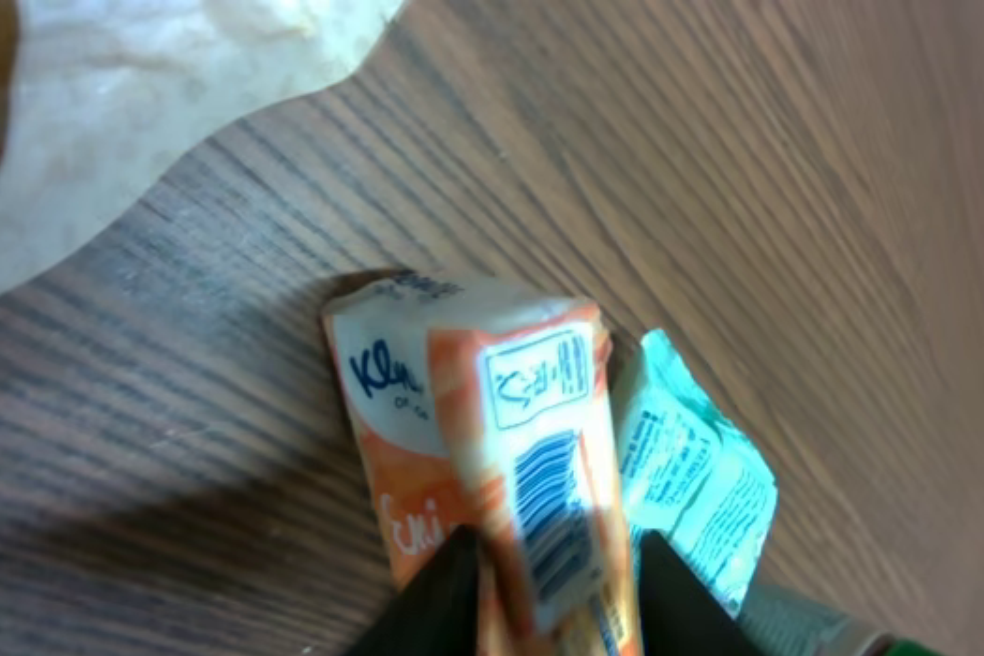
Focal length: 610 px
* **the black-striped barcode at (555, 505) camera depth:** 0.087 meters
* **TCP advance needed to reach the teal foil pouch at (692, 471):** 0.057 meters
* **L/R offset from the gripper to the black-striped barcode at (555, 505):** 0.001 meters to the left
* **the orange-and-white plastic packet at (516, 432) distance (gripper tips):** 0.025 meters
